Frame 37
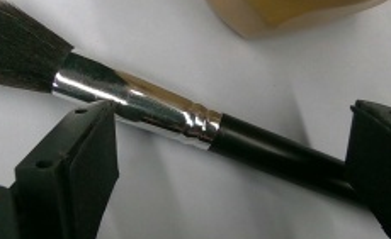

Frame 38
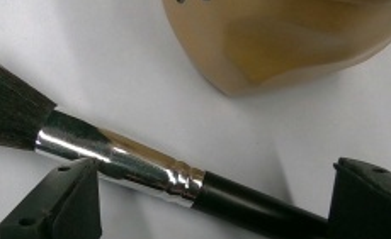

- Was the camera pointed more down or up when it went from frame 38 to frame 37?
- Down.
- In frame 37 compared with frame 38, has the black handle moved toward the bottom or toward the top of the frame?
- Toward the top.
